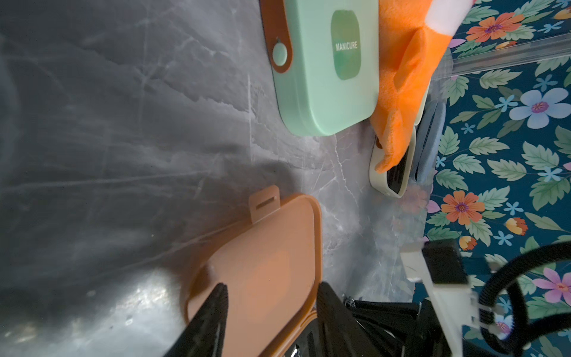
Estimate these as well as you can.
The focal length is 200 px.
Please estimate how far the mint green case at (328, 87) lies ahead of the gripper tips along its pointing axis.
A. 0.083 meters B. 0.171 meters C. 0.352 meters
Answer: A
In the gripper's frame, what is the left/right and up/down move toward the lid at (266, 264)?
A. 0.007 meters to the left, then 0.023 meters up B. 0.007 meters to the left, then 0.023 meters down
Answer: B
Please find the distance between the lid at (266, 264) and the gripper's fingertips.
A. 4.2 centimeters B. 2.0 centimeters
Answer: A
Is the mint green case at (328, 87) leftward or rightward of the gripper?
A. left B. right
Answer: B
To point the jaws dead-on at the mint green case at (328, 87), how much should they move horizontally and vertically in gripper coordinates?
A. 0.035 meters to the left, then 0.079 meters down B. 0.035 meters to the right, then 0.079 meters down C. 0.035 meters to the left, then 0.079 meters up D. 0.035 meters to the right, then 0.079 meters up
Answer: D
